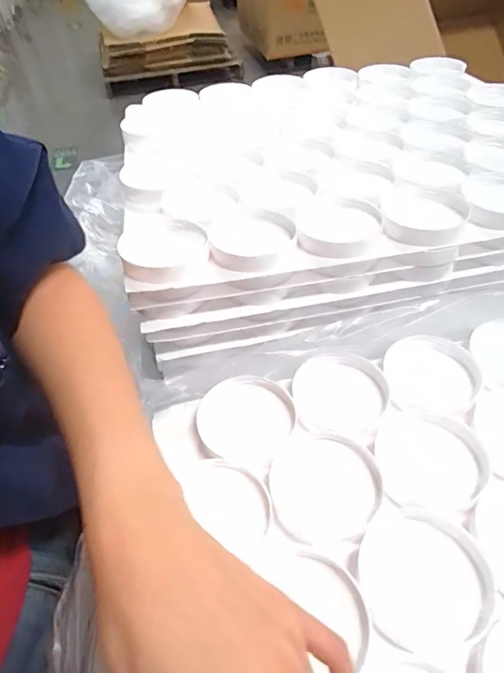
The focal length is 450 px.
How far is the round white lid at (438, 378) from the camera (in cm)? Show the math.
Opposite edges: (384, 377), (481, 377)
True span ≈ 8.2 cm
Span in pixels = 481 − 384 = 97 px
Distance = focal length × true span ÷ span in pixels = 450 × 8.2 ÷ 97 = 38.0 cm
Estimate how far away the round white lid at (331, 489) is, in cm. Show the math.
Opposite edges: (269, 488), (381, 488)
True span ≈ 8.0 cm
Span in pixels = 381 − 269 = 112 px
Distance = focal length × true span ÷ span in pixels = 450 × 8.0 ÷ 112 = 32.1 cm
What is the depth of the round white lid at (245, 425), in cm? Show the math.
Opposite edges: (195, 423), (295, 423)
True span ≈ 8.0 cm
Span in pixels = 295 − 195 = 100 px
Distance = focal length × true span ÷ span in pixels = 450 × 8.0 ÷ 100 = 36.0 cm
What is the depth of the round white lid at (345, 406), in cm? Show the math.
Opposite edges: (292, 397), (389, 397)
True span ≈ 8.0 cm
Span in pixels = 389 − 292 = 97 px
Distance = focal length × true span ÷ span in pixels = 450 × 8.0 ÷ 97 = 37.1 cm
